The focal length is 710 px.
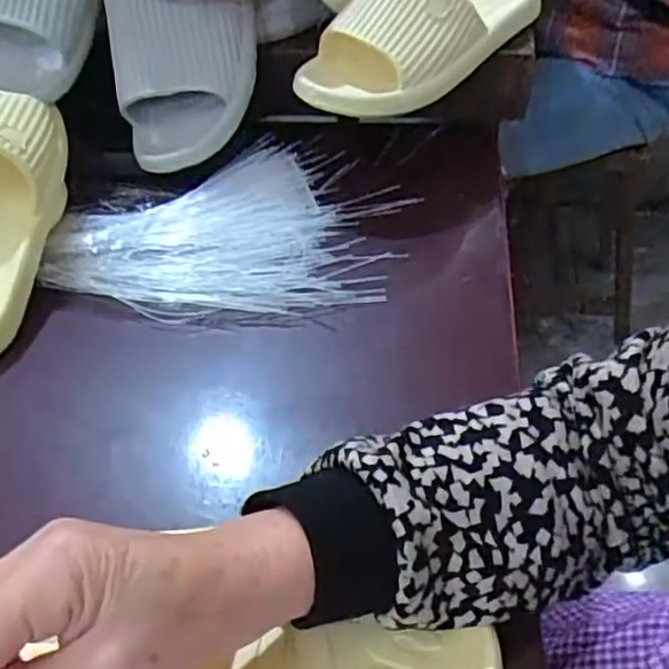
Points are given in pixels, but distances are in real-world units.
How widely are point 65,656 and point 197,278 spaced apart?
1.082 feet

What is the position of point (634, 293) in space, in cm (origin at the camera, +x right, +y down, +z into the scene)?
(71.6, -9.6, 169.9)

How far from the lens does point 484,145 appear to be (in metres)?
0.691

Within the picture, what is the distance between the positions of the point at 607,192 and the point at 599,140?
0.508 metres

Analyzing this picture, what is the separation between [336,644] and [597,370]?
0.582 feet

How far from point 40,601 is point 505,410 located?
0.738ft

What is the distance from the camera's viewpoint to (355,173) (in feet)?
2.047

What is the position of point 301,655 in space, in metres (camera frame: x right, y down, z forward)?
(-0.015, 0.148, 0.323)

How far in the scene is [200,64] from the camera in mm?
577

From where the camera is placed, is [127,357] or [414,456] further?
[127,357]

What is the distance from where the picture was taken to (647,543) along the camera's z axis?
14.41 inches

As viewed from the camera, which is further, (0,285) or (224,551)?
(0,285)

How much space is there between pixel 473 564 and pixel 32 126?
45.3cm

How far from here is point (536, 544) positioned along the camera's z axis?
32.0 cm

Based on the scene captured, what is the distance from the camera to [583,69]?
1.080 metres

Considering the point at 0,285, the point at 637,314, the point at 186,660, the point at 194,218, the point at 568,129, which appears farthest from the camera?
the point at 637,314

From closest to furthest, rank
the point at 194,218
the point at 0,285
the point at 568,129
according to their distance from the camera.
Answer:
the point at 0,285 → the point at 194,218 → the point at 568,129

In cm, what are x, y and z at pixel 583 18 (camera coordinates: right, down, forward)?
(37.0, -46.5, 107.4)

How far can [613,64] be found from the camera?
1089 millimetres

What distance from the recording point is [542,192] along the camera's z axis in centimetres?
161.9

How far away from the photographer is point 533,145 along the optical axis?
1134mm

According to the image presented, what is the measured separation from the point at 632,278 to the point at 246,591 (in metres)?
1.613

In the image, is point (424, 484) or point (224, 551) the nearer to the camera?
point (224, 551)
